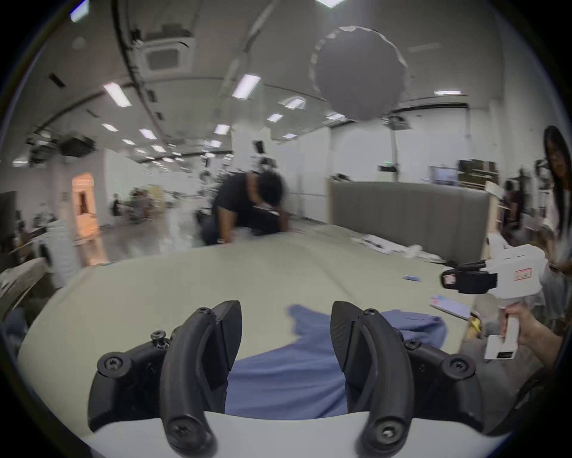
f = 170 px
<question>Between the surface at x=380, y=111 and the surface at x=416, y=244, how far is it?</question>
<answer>The distance is about 1028mm.</answer>
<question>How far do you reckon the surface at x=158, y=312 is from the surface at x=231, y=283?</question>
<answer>Around 297mm, point to point.</answer>
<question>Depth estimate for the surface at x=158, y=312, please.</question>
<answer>Roughly 409mm from the viewpoint.</answer>
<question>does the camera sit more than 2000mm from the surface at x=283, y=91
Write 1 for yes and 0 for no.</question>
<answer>1</answer>
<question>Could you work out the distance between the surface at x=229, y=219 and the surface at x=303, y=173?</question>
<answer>~2698mm</answer>
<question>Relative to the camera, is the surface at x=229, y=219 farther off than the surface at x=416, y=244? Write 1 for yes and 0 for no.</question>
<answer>1</answer>
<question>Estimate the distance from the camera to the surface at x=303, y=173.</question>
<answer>I'd estimate 3590mm.</answer>
